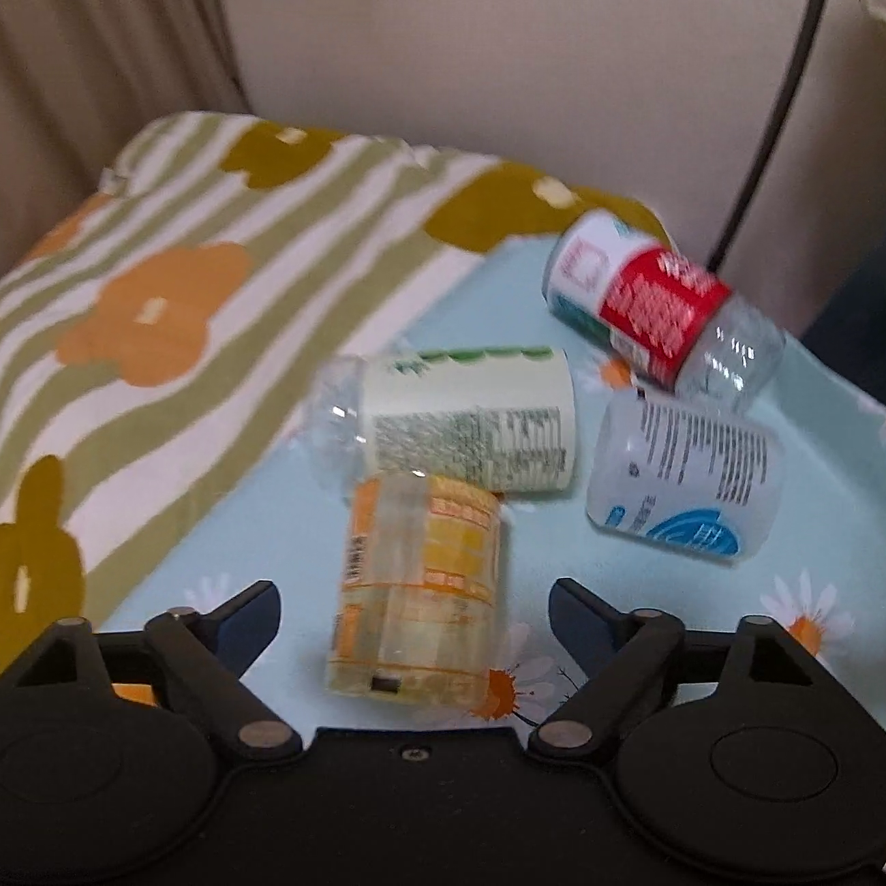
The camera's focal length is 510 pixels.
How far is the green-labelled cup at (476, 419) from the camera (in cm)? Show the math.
Physical span ≈ 11.0 cm
Edge pixels: (305, 421), (574, 418)
Span in the image = √((574 − 305)² + (421 − 418)²) = 269 px
Depth = focal length × physical span ÷ span in the image = 510 × 11.0 ÷ 269 = 20.9 cm
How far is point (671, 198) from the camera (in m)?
0.615
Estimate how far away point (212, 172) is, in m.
0.748
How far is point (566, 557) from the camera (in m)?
0.219
